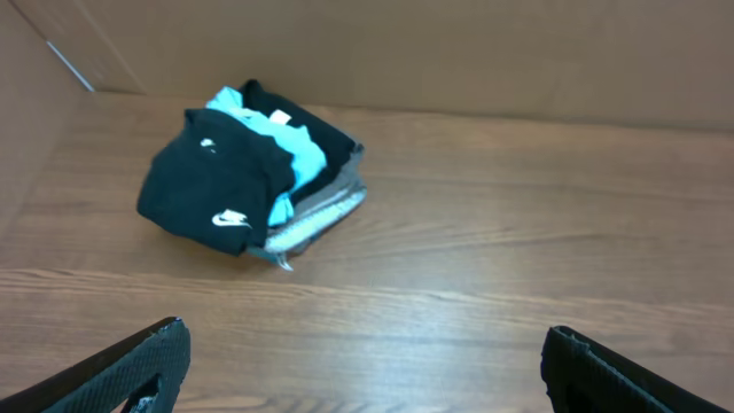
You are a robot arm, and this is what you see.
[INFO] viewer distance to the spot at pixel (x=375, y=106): 30.0 in.
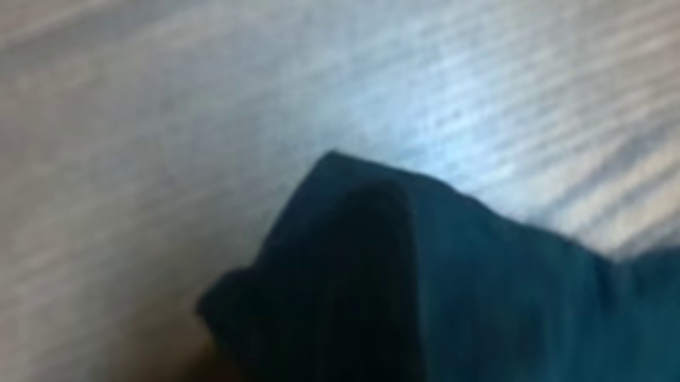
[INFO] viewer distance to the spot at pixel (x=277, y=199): 8.1 in.
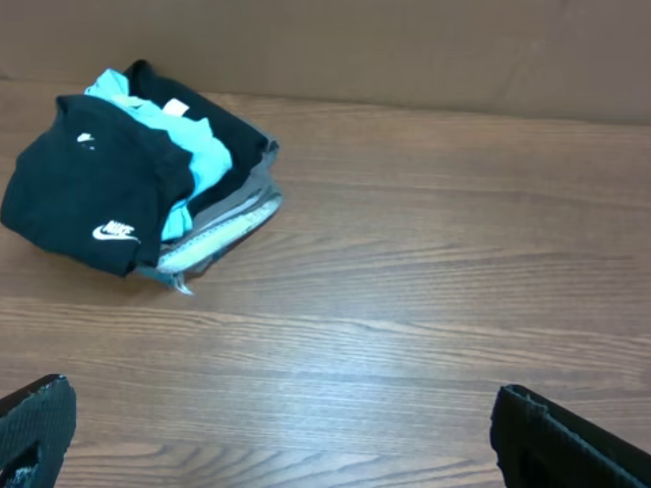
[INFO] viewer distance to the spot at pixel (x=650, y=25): 25.2 in.
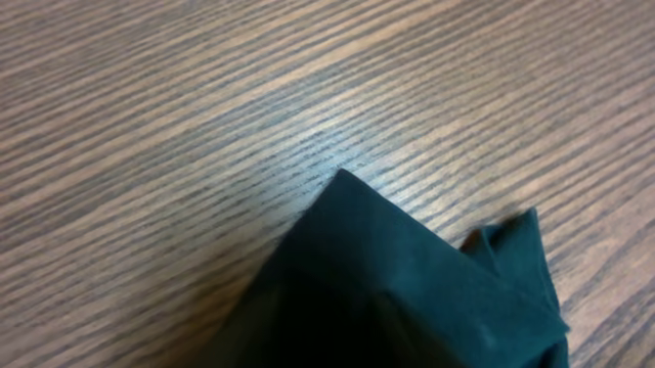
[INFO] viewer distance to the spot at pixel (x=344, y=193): 4.3 in.
